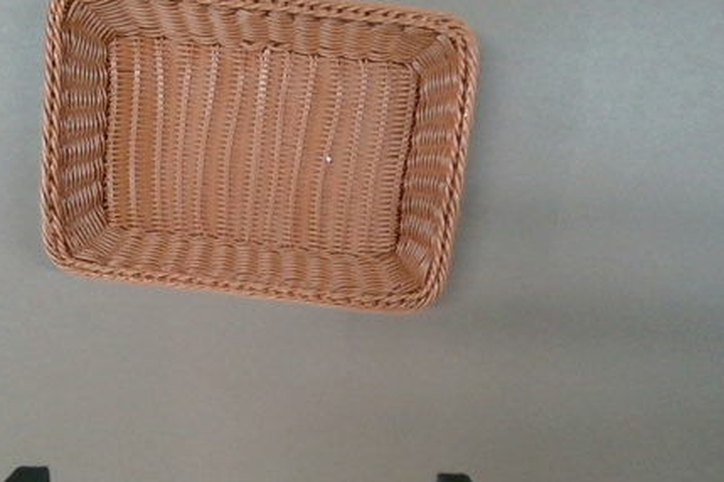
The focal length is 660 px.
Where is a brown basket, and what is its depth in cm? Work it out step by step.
Location: (258, 144)
Edge pixels: (43, 118), (463, 167)
Size in pixels = √((463 − 43)² + (167 − 118)²) = 423 px
Actual size ≈ 34.5 cm
Distance from the camera = focal length × actual size ÷ size in pixels = 660 × 34.5 ÷ 423 = 53.8 cm
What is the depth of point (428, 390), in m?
0.639
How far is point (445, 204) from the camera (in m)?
0.540
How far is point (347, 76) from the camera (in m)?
0.575
